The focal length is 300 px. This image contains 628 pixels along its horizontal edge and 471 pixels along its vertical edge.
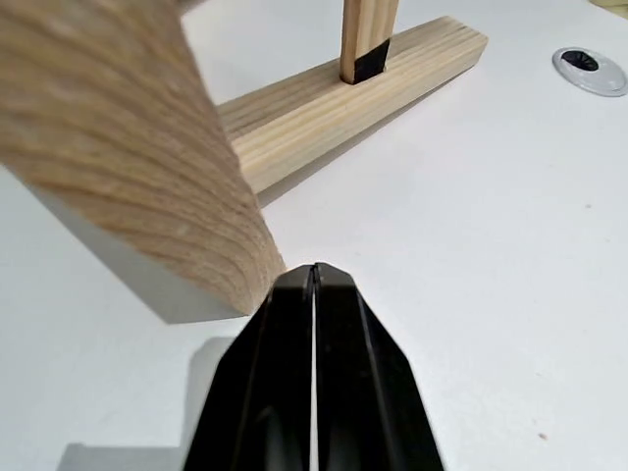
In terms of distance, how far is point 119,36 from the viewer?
45 mm

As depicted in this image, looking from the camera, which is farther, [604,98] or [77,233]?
[604,98]

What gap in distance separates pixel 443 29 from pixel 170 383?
0.27m

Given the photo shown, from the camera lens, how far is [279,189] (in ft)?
0.54

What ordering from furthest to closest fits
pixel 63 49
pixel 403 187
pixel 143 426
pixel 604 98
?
pixel 604 98 > pixel 403 187 > pixel 143 426 > pixel 63 49

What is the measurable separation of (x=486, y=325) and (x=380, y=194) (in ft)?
0.27

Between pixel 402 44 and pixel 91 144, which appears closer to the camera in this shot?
pixel 91 144

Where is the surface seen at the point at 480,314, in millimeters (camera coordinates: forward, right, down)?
(137, 76, 28)

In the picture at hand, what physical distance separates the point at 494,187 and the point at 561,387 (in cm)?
10.5

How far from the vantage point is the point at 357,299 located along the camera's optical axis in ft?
0.25

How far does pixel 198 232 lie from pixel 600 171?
233mm

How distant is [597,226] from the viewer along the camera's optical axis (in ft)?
0.53

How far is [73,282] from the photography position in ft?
0.45

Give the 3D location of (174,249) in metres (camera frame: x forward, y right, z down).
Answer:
(0.075, -0.035, -0.001)

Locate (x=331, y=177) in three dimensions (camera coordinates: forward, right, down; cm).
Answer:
(17.0, 1.0, -4.4)

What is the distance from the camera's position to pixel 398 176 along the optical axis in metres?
0.17

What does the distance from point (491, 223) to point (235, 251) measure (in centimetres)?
13.8

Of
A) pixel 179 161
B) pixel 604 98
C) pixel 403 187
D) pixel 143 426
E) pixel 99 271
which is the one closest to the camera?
pixel 179 161

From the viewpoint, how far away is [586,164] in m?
0.18

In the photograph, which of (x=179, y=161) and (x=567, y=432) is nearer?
(x=179, y=161)

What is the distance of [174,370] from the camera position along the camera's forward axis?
122 millimetres

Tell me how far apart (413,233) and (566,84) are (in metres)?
0.18

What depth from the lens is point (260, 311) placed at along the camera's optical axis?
0.244ft
